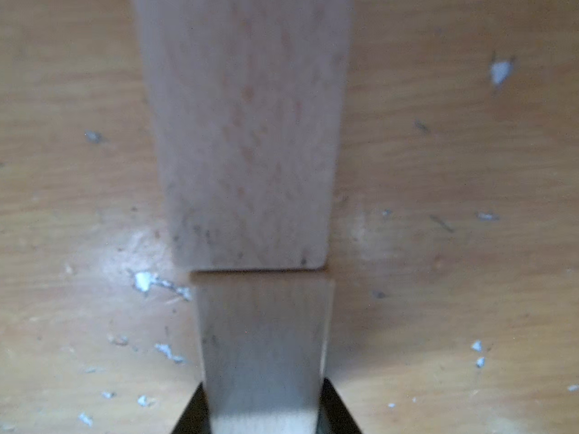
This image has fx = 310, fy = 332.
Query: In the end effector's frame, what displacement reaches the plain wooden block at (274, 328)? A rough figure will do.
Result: Right: 4 millimeters, up: 36 millimeters, back: 9 millimeters
